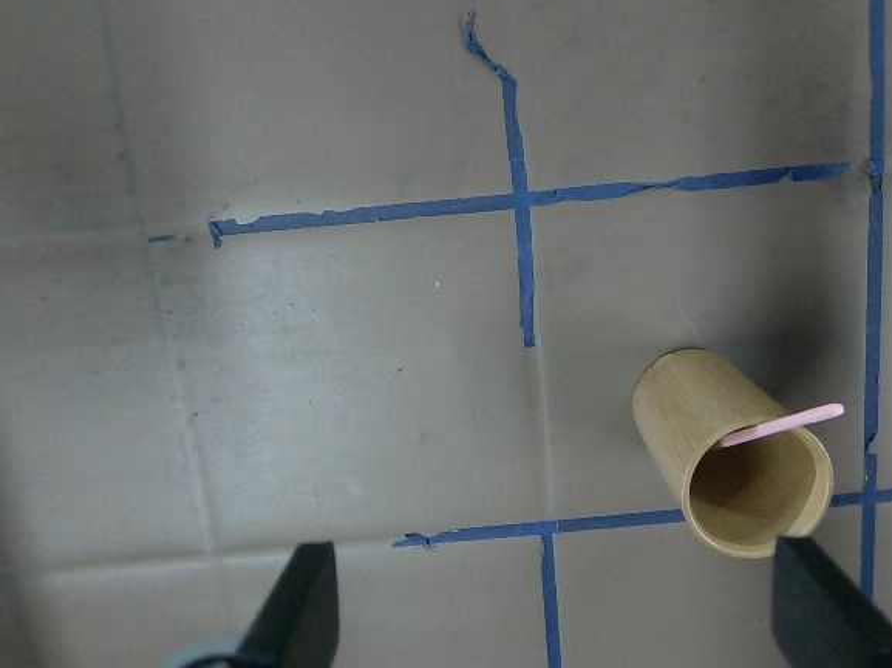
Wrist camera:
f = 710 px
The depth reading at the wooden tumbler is 43.7 centimetres.
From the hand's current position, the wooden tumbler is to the right.
